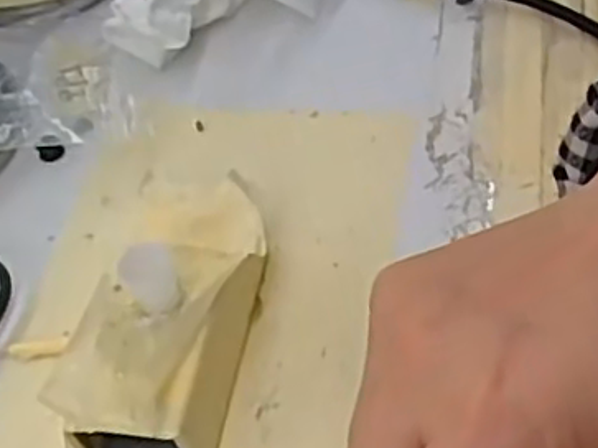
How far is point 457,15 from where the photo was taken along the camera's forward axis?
0.378 meters

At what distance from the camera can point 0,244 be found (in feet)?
1.118

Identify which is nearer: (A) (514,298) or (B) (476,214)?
(A) (514,298)

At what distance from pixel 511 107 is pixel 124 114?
13.9 centimetres

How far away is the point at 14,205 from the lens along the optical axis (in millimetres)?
350

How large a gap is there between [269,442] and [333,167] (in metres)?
0.102

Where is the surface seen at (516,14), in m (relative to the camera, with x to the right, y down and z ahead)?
(0.085, -0.083, 0.363)

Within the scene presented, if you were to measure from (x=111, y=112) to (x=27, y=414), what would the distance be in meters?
0.112

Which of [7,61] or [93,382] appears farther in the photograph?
[7,61]

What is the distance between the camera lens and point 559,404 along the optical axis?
0.558ft

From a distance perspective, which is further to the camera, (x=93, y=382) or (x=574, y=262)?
(x=93, y=382)

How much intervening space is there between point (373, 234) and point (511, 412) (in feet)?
0.505

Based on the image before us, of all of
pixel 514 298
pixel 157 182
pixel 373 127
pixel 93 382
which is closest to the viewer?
pixel 514 298

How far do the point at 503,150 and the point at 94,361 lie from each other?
150 millimetres

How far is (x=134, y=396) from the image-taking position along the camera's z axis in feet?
0.845

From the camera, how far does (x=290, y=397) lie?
0.289m

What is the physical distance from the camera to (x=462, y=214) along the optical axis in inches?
12.54

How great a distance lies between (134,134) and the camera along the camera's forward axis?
13.84 inches

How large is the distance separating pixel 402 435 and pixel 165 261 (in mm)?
107

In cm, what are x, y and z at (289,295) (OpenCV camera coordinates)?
(-0.2, 2.3, 31.0)

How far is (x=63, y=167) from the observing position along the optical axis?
35.4cm

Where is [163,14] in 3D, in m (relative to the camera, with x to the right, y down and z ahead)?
(-0.048, -0.078, 0.361)

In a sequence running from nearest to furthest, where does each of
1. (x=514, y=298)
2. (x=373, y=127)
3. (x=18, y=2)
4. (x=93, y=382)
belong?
(x=514, y=298) < (x=93, y=382) < (x=373, y=127) < (x=18, y=2)
